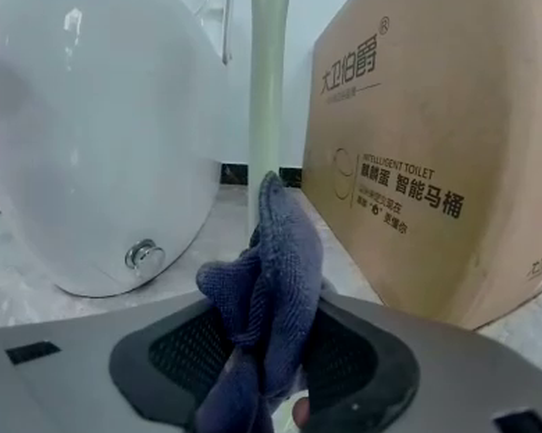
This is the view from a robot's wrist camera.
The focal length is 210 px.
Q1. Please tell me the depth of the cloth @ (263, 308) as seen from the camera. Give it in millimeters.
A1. About 82 mm.

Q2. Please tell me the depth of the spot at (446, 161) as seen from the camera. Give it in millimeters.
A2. About 200 mm.

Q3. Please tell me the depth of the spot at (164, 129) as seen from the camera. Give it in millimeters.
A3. About 259 mm.

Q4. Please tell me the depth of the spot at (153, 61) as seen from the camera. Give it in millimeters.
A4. About 188 mm.

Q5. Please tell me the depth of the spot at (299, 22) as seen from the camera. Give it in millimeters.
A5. About 657 mm.

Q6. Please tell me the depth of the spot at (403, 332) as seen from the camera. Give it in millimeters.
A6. About 59 mm.

